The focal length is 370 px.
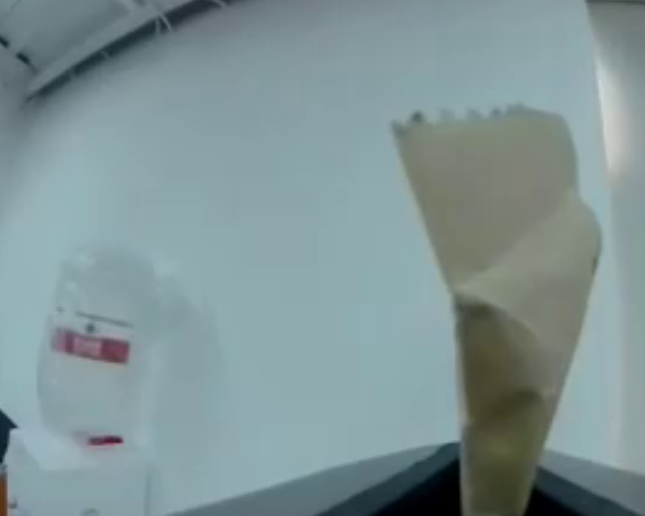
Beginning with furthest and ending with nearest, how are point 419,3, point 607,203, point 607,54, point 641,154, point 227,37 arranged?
point 227,37 > point 419,3 > point 607,54 > point 641,154 > point 607,203

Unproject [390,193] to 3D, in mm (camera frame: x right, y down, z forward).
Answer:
(156, -156, 875)

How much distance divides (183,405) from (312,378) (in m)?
0.403

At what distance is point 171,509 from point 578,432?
0.987 metres

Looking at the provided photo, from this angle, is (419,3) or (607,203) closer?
(607,203)

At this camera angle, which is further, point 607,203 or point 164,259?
point 164,259

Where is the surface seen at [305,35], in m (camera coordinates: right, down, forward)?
(-0.115, -0.856, 1.377)

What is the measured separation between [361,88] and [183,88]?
3.214 ft

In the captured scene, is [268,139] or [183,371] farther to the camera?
[268,139]

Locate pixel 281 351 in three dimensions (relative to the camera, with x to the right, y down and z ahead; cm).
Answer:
(-9.9, 21.1, 86.6)

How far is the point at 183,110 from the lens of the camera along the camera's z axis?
1.571m

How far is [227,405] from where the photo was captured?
896 mm

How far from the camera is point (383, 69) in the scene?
107.6 centimetres

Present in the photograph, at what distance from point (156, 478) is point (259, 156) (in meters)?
0.942

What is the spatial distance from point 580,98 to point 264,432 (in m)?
1.098

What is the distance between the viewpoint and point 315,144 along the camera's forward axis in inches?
42.27

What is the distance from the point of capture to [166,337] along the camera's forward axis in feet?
3.556

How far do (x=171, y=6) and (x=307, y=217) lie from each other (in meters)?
1.882

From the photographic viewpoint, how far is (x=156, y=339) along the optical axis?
106.4 cm

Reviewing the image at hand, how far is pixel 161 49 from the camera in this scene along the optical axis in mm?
2086

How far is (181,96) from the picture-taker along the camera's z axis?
1646 mm

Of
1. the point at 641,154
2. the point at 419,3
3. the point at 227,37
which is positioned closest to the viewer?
the point at 641,154

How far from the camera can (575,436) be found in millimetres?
487
